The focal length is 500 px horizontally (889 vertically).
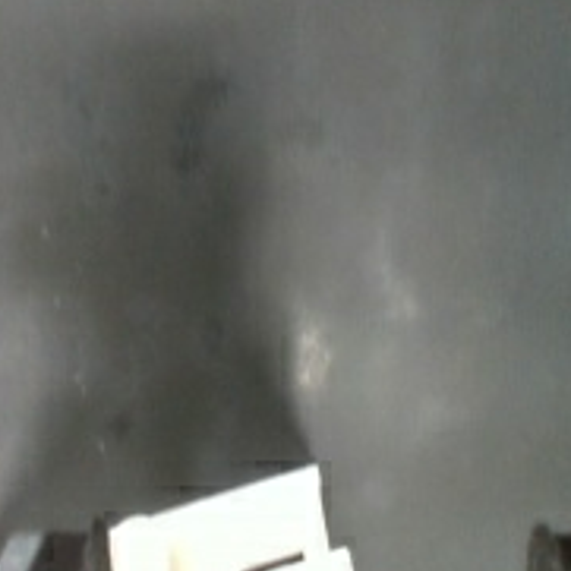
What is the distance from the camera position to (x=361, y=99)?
142mm

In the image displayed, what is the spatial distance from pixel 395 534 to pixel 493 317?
5.8 centimetres

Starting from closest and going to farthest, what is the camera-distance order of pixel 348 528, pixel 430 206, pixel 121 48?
pixel 121 48 → pixel 430 206 → pixel 348 528

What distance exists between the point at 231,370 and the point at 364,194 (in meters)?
0.052

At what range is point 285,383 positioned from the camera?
16.2 cm

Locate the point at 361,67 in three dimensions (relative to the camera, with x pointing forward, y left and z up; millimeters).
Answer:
(140, -21, 34)

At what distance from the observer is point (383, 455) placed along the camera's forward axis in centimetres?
17.7

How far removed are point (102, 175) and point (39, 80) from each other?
0.020m

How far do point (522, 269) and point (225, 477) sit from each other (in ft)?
0.349

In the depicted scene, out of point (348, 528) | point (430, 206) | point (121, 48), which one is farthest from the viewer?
point (348, 528)

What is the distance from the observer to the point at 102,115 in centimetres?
13.2

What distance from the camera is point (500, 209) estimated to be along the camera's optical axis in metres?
0.158

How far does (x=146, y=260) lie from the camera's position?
144mm

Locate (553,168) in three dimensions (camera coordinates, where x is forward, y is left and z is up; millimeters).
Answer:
(157, -84, 21)

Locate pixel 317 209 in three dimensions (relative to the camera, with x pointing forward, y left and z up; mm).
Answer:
(149, -9, 13)

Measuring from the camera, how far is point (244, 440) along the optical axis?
166 mm

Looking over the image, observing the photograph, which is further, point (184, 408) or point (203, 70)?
point (184, 408)

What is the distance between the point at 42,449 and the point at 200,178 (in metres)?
0.070

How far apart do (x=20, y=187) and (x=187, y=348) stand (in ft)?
0.170

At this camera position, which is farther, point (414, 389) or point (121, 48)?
point (414, 389)

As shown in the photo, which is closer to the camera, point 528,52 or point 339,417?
point 528,52

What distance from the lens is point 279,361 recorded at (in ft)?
0.525

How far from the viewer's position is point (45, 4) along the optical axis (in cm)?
12.4
